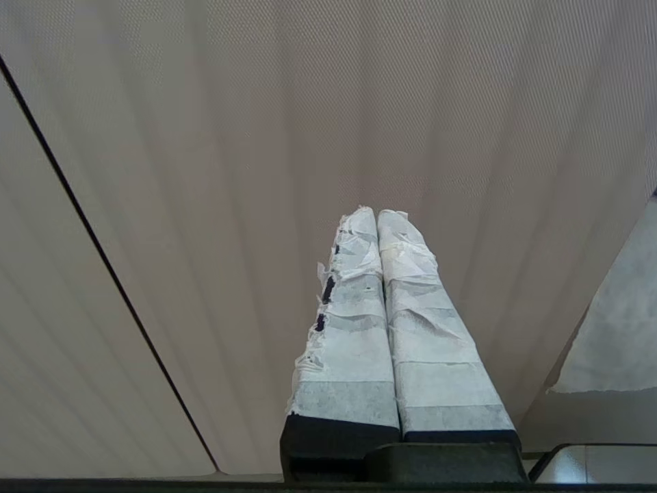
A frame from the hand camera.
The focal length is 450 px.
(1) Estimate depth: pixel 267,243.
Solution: approx. 332 mm
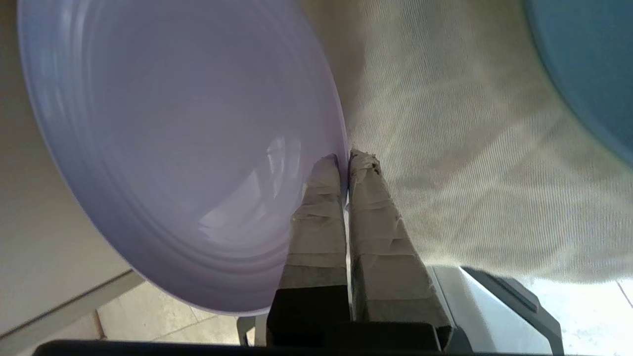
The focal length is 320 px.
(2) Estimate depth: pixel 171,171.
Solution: approx. 211 mm
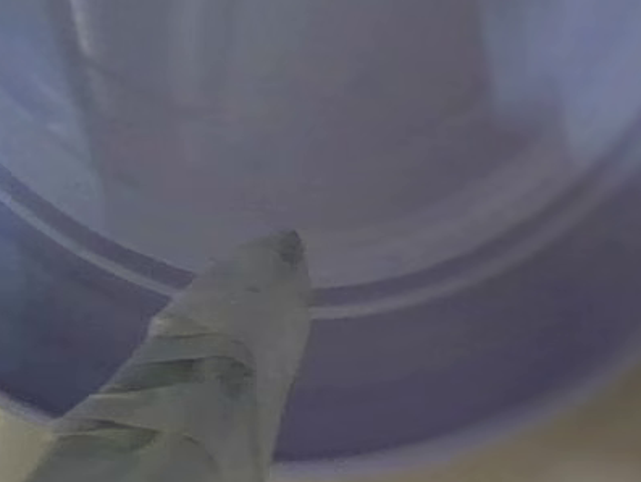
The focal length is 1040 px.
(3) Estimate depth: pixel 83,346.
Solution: approx. 169 mm
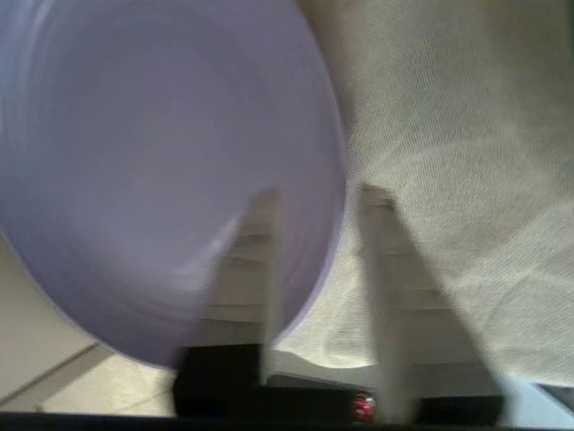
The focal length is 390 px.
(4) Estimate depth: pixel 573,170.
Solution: approx. 104 mm
